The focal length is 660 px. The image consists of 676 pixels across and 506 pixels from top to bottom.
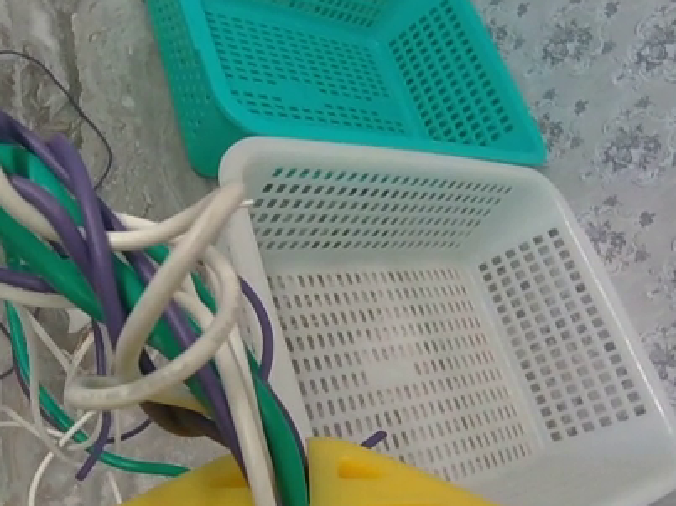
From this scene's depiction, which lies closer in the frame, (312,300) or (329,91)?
(312,300)

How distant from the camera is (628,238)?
0.58m

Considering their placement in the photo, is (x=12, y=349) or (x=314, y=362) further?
(x=314, y=362)

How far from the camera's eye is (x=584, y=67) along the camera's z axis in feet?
1.96

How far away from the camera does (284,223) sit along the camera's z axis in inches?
17.85

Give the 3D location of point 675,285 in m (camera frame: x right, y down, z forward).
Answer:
(0.275, 0.026, 0.558)

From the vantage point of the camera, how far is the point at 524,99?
0.63 m

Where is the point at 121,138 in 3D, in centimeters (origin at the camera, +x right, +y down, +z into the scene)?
(-15.6, -8.3, 45.7)

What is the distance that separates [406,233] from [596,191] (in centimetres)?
18.6

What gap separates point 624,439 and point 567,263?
0.14 m

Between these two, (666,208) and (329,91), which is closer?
(666,208)

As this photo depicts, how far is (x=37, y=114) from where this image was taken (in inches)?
16.66

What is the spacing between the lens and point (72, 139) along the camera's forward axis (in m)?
0.43

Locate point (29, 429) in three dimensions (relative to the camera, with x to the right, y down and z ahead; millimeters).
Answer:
(-162, 93, 334)

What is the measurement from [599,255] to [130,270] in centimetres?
58.9

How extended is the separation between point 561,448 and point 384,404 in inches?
6.73

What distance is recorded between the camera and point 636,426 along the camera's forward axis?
52.6cm

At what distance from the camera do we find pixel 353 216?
0.49m

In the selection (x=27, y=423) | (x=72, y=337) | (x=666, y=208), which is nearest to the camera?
(x=27, y=423)

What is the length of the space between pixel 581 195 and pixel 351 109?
226 millimetres

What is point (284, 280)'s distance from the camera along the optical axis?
0.48m

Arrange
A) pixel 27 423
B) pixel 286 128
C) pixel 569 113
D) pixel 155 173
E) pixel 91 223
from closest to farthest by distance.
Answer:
pixel 91 223, pixel 27 423, pixel 286 128, pixel 155 173, pixel 569 113
